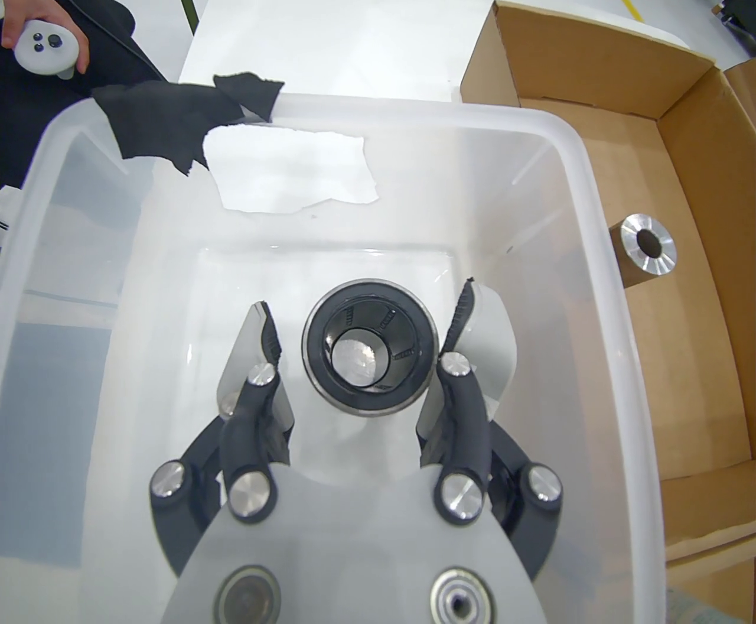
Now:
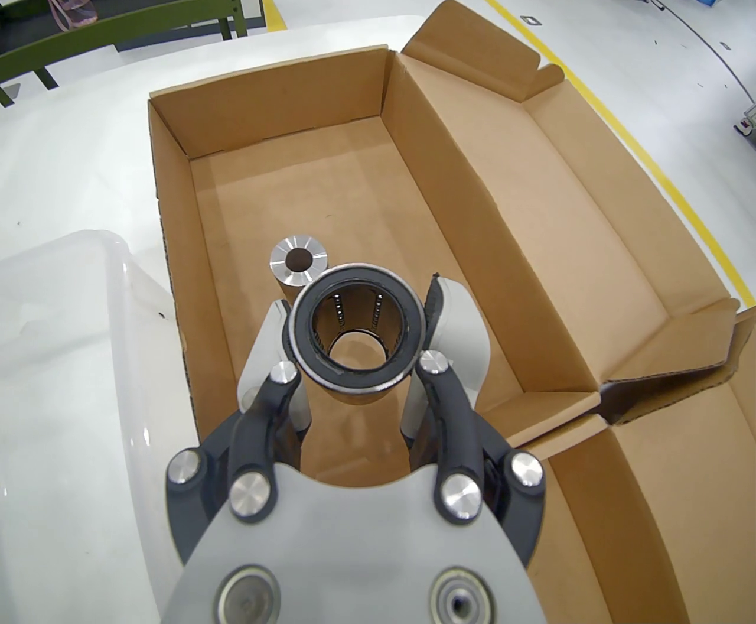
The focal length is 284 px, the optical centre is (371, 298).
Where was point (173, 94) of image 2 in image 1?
[522, 13]
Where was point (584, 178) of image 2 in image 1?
out of view
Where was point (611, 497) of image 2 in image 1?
out of view
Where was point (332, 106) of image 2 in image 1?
[629, 93]
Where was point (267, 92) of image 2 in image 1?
[595, 52]
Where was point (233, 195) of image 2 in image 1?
hidden
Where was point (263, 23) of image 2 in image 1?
out of view
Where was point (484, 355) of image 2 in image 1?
moved
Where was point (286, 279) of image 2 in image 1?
[640, 261]
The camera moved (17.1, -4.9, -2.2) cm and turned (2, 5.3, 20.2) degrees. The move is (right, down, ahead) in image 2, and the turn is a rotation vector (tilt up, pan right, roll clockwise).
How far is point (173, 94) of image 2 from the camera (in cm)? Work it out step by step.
In image 1: (522, 13)
Lens distortion: too large to triangulate
Depth by eye: about 21.1 cm
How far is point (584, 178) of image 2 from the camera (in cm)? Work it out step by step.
In image 1: out of view, so can't triangulate
Depth by eye: about 30.3 cm
